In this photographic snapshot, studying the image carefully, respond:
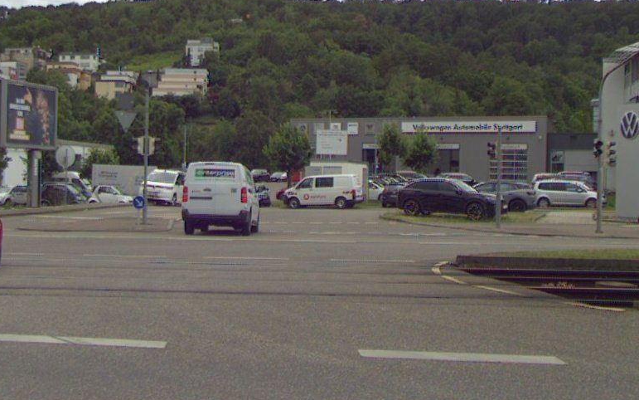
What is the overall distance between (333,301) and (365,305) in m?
0.35

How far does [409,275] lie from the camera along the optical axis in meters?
10.2

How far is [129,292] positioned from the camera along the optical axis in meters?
8.06

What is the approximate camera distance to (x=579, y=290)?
974 cm

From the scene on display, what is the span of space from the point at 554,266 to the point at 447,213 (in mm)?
17414

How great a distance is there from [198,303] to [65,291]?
1375 millimetres

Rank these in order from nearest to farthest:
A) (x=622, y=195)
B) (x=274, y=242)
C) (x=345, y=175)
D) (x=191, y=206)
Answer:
1. (x=274, y=242)
2. (x=191, y=206)
3. (x=622, y=195)
4. (x=345, y=175)

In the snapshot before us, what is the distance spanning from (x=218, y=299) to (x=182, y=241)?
771 cm

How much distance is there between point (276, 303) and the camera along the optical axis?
783 centimetres

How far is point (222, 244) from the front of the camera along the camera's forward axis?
49.2ft

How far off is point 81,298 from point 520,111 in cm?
7836

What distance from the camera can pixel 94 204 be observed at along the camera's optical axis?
32373 millimetres

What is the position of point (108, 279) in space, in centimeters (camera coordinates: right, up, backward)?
(-241, -87, -911)

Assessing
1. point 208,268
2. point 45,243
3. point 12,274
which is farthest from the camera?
point 45,243

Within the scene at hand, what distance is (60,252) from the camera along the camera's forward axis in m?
12.6

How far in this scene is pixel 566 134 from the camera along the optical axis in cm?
8333

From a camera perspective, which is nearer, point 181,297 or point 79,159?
point 181,297

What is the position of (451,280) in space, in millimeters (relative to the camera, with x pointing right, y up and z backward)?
(1519, -914, -9956)

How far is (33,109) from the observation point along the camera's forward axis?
3562 cm

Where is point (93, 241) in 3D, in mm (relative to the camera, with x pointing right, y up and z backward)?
(-4257, -761, -14926)

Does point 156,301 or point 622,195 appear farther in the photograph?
point 622,195

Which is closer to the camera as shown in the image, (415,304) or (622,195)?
(415,304)

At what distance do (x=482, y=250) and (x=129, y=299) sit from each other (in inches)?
358
